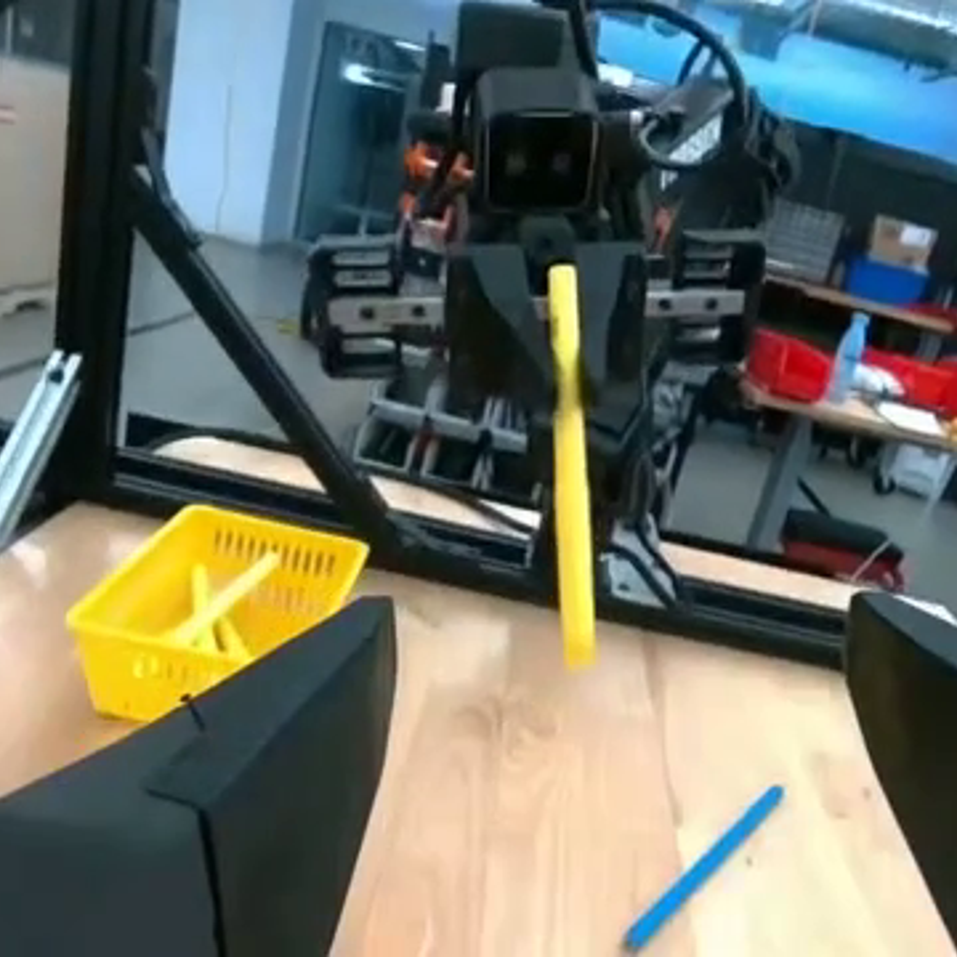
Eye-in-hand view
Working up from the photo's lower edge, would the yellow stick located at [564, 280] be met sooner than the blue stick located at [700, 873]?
no

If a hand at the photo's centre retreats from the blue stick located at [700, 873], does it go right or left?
left

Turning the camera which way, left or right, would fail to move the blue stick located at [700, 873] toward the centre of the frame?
left

